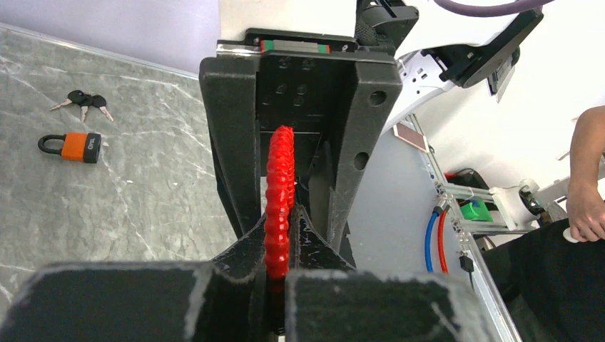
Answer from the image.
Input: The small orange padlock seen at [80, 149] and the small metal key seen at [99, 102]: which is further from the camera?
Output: the small metal key
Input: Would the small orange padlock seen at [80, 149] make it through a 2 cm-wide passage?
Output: nope
